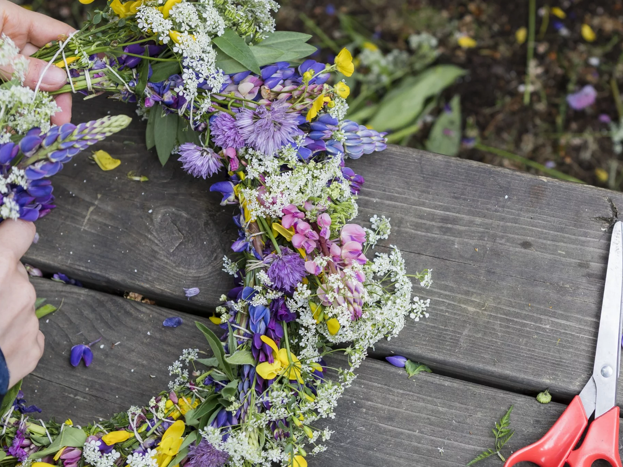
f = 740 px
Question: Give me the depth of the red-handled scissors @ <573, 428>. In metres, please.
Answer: 0.463 metres

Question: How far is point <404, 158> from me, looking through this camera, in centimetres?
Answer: 49.8 centimetres

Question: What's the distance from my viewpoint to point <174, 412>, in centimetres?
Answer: 43.9 centimetres

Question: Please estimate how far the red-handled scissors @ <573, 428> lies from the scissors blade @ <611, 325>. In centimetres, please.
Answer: 7.1 centimetres

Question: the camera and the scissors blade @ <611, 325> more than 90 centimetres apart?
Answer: no

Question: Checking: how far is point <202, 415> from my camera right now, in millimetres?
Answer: 433 millimetres

